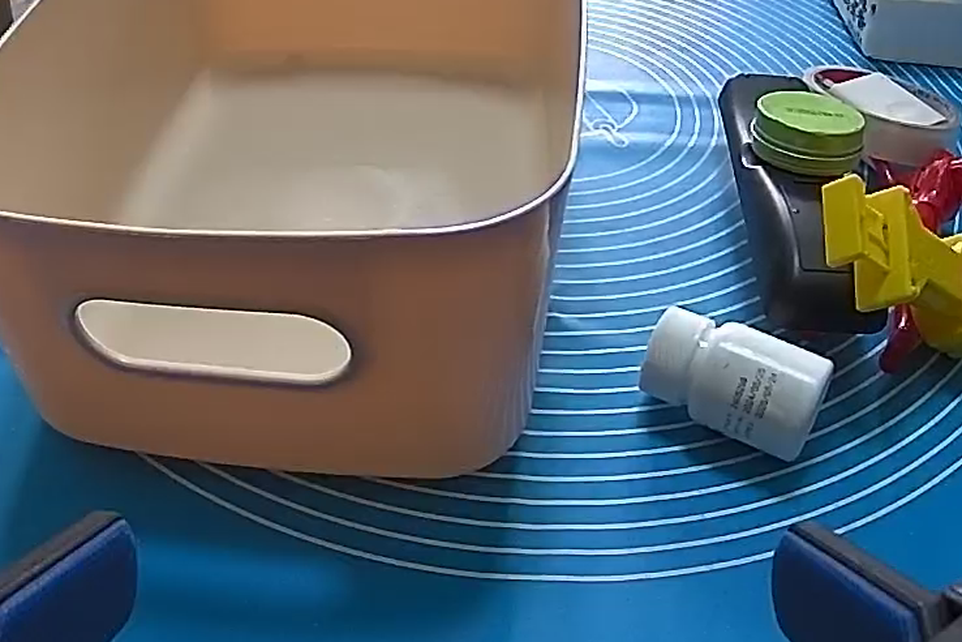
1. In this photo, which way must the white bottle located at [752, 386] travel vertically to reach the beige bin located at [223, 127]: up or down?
up
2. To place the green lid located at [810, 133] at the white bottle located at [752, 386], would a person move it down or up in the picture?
down
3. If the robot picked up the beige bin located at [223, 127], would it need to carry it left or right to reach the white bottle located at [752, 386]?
right
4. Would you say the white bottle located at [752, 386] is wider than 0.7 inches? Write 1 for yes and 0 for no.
1
